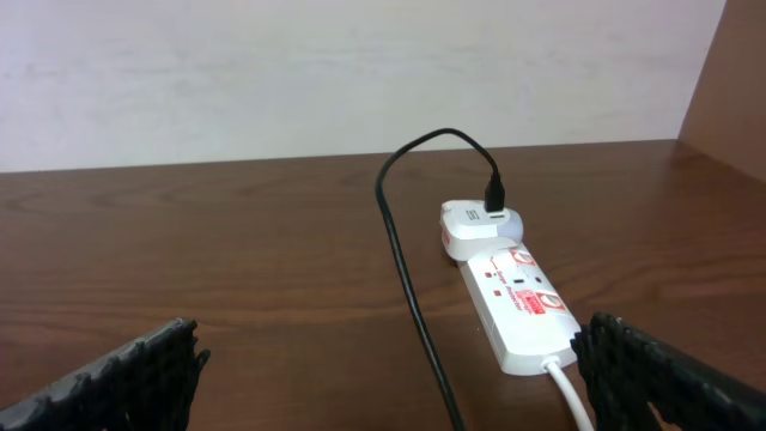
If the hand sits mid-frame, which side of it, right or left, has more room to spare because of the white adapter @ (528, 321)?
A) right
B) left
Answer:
B
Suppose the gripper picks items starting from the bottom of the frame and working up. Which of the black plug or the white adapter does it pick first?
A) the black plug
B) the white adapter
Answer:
B
